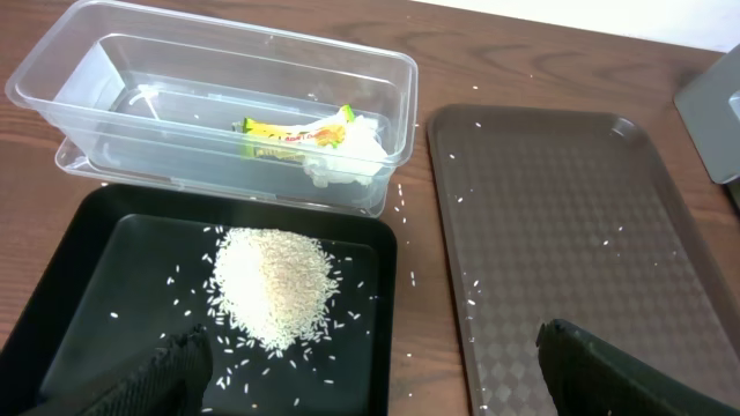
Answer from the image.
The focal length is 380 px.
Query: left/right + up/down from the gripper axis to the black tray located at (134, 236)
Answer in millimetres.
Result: left: 219 mm; down: 101 mm
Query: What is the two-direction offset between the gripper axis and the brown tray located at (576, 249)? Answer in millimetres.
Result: right: 219 mm; down: 144 mm
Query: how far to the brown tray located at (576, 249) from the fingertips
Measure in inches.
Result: 15 in
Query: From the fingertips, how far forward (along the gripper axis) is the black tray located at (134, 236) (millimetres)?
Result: 225 mm
